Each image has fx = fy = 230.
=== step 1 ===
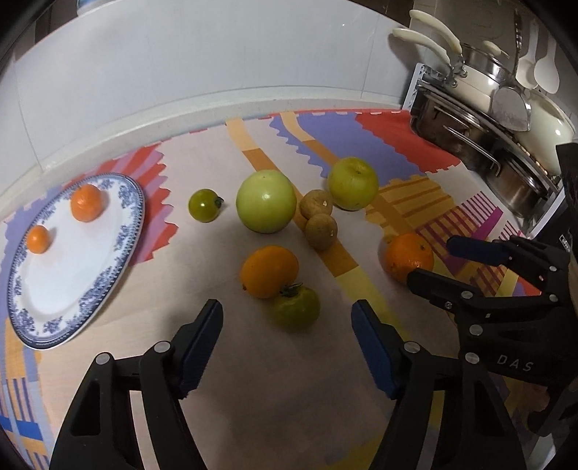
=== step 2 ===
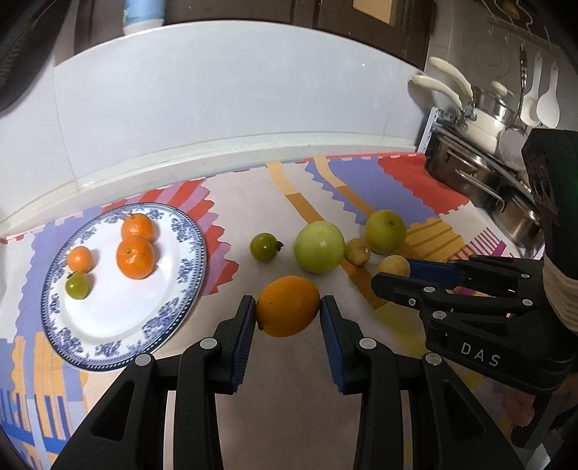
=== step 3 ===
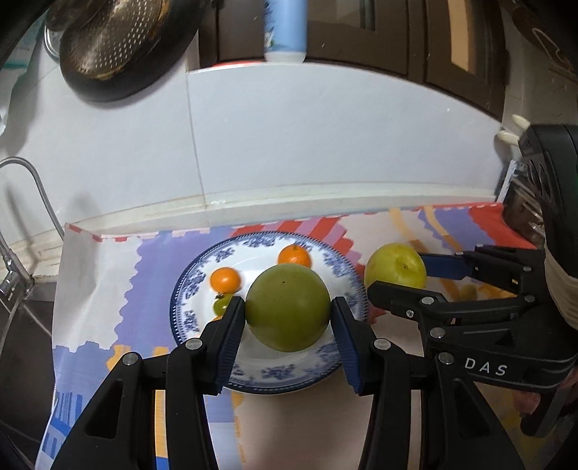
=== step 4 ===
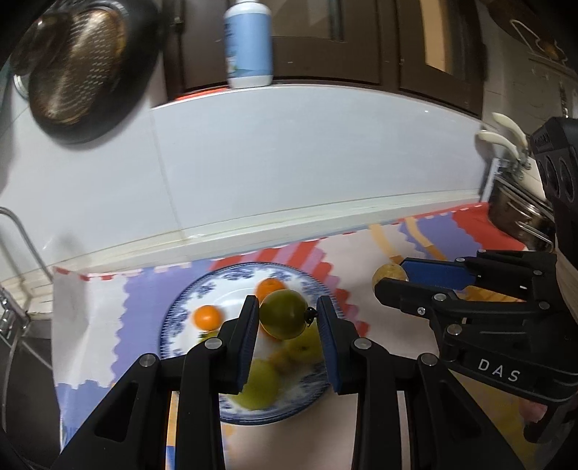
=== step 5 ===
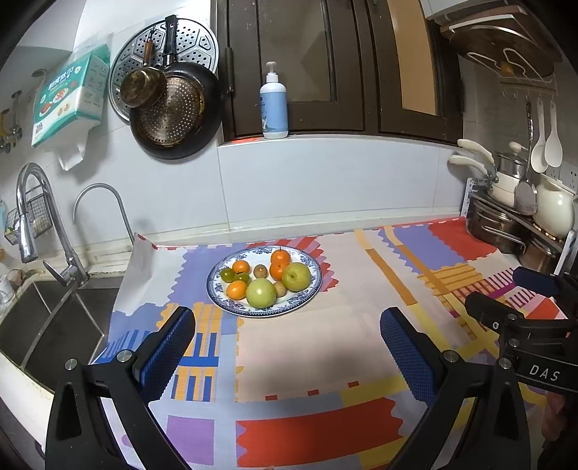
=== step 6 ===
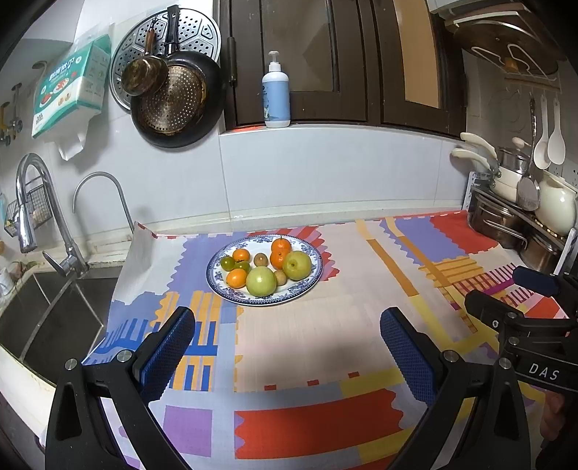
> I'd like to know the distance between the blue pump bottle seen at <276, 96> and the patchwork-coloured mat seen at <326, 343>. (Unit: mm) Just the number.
474
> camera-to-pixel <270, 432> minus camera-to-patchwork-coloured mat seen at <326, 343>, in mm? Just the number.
-106
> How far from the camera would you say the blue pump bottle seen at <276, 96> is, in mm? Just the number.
420
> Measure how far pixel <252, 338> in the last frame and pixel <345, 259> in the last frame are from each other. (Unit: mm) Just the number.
246
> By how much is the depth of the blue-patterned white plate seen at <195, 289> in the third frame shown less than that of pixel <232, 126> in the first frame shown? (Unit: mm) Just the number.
53
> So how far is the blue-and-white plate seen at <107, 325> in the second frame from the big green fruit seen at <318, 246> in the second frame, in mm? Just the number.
209
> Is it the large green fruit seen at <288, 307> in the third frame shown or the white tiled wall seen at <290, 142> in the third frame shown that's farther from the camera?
white tiled wall
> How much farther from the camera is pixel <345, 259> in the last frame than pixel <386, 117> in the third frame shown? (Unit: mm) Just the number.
147
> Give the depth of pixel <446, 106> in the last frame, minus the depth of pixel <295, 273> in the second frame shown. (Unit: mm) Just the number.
281
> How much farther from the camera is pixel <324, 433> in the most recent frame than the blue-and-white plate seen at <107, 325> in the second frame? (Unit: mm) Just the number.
21
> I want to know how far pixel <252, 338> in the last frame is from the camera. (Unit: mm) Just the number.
283
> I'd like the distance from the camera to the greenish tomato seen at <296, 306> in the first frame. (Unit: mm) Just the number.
120
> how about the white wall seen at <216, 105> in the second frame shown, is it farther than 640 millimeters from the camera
No
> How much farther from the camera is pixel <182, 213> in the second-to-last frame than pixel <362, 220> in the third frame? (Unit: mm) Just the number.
148
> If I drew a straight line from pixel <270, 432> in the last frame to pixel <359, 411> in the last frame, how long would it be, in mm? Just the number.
98
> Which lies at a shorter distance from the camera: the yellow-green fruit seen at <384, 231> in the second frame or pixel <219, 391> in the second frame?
pixel <219, 391> in the second frame
